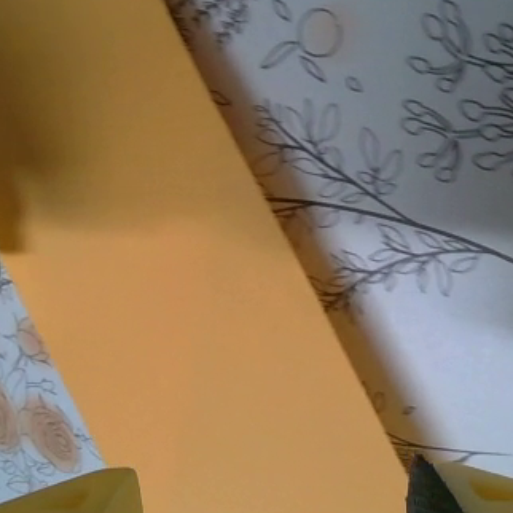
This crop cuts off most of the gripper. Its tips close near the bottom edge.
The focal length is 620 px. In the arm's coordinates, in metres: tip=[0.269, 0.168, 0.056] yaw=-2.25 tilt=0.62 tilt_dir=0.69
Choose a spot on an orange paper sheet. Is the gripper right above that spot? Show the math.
Orange paper sheet: at (15, 10)
Where the gripper would land: (405, 366)
Error right in the picture ≈ -0.106 m
Error up in the picture ≈ 0.074 m
Picture right, in the arm's axes = (cos(yaw), sin(yaw)) = (cos(-2.25), sin(-2.25)) = (-0.628, -0.778)
Picture up, in the arm's axes = (-sin(yaw), cos(yaw)) = (0.778, -0.628)
Move = error right * picture right + error up * picture up = -0.106 * (-0.628, -0.778) + 0.074 * (0.778, -0.628) = (0.124, 0.036) m
Goal = tip + move = (0.269, 0.168) + (0.124, 0.036) = (0.393, 0.204) m
Length of the move = sqrt(0.124^2 + 0.036^2) = 0.129 m
Lined up (within 0.02 m)? 0.129 >= 0.02, so no
